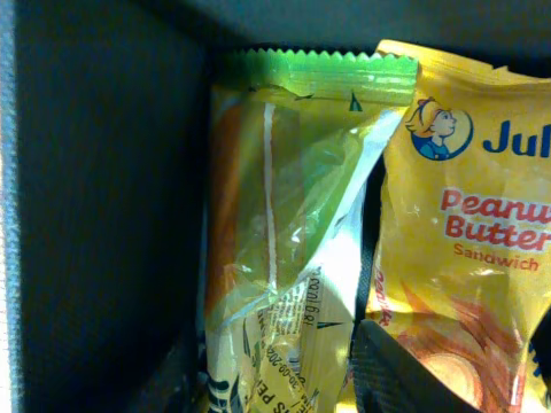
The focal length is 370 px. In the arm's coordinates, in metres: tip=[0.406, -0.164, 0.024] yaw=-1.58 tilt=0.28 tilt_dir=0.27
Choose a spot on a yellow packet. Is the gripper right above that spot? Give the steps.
Yellow packet: at (507, 156)
Spot straight below the gripper: (269, 338)
Offset right in the picture ≈ 0.051 m
Offset up in the picture ≈ 0.046 m
Picture right, in the arm's axes = (cos(yaw), sin(yaw)) = (cos(-1.58), sin(-1.58)) = (-0.009, -1.000)
Picture up, in the arm's axes = (-sin(yaw), cos(yaw)) = (1.000, -0.009)
Move = offset right × picture right + offset up × picture up = 0.051 × (-0.009, -1.000) + 0.046 × (1.000, -0.009) = (0.046, -0.051) m
New position = tip + move = (0.406, -0.164) + (0.046, -0.051) = (0.452, -0.215) m
Length of the move = √(0.046² + (-0.051)²) = 0.069 m
Lined up (within 0.02 m)? 0.069 ≥ 0.02, so no
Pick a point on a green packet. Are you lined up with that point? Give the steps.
Green packet: at (309, 107)
Spot straight below the gripper: (269, 338)
Offset right in the picture ≈ 0.008 m
Offset up in the picture ≈ 0.057 m
Picture right, in the arm's axes = (cos(yaw), sin(yaw)) = (cos(-1.58), sin(-1.58)) = (-0.009, -1.000)
Picture up, in the arm's axes = (-sin(yaw), cos(yaw)) = (1.000, -0.009)
Move = offset right × picture right + offset up × picture up = 0.008 × (-0.009, -1.000) + 0.057 × (1.000, -0.009) = (0.057, -0.009) m
New position = tip + move = (0.406, -0.164) + (0.057, -0.009) = (0.463, -0.173) m
Length of the move = √(0.057² + (-0.009)²) = 0.058 m
Lined up (within 0.02 m)? 0.058 ≥ 0.02, so no
